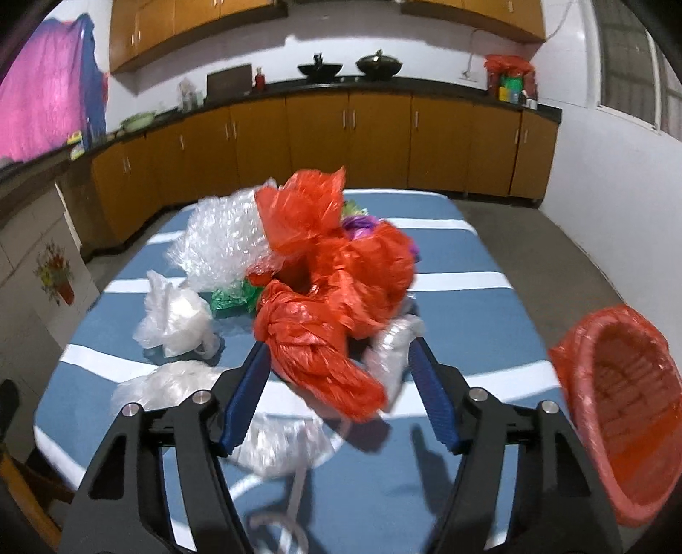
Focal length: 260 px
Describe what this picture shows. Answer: A two-fingered gripper reaches toward a pile of crumpled red, clear and white plastic bags on a blue and white striped surface in a kitchen, with a red-lined bin to the right.
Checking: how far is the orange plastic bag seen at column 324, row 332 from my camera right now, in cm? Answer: around 15.7 centimetres
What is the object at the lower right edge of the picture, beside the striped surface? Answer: A bin lined with a red plastic bag
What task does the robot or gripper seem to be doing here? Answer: It seems to be picking up plastic bags, perhaps to put them in the bin.
